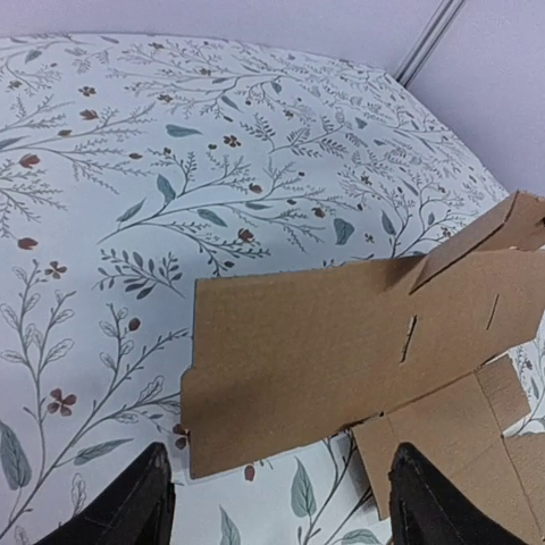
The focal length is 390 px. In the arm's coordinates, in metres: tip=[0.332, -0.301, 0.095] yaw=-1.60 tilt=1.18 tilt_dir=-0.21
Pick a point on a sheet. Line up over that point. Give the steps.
Sheet: at (352, 341)
Going straight down, the gripper lands at: (202, 495)
Gap right in the picture ≈ 0.050 m
Gap up in the picture ≈ 0.067 m
Picture right, in the arm's axes = (cos(yaw), sin(yaw)) = (cos(-1.60), sin(-1.60)) = (-0.029, -1.000)
Picture up, in the arm's axes = (-sin(yaw), cos(yaw)) = (1.000, -0.029)
Move = gap right × picture right + gap up × picture up = 0.050 × (-0.029, -1.000) + 0.067 × (1.000, -0.029) = (0.066, -0.052) m
Target = tip + move = (0.332, -0.301) + (0.066, -0.052) = (0.398, -0.353) m
Length of the move = √(0.066² + (-0.052)²) = 0.084 m
Lined up before the move (within 0.02 m)? 0.084 ≥ 0.02, so no
